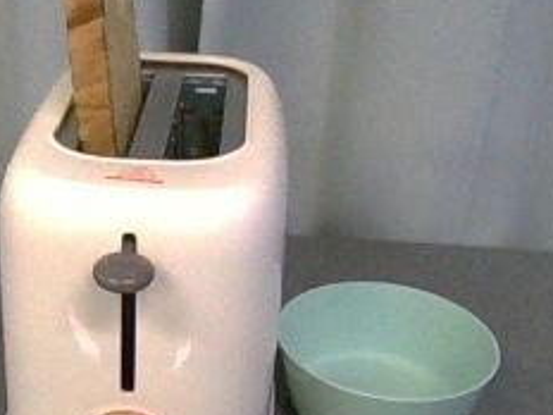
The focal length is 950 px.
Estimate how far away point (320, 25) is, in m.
0.647
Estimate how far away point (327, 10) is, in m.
0.641
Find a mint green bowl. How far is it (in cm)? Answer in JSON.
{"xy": [389, 361], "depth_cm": 57.5}
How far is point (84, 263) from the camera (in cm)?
38.8
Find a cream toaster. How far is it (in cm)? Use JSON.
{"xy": [139, 258], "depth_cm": 37.1}
